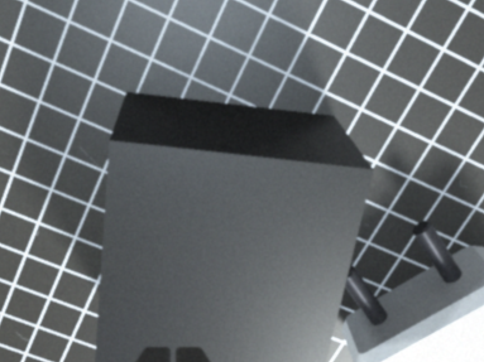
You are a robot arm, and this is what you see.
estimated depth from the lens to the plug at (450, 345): 146 millimetres.
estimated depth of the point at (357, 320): 160 millimetres.
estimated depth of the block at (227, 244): 119 millimetres.
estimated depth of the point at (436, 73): 146 millimetres.
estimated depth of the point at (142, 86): 142 millimetres.
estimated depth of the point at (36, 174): 147 millimetres.
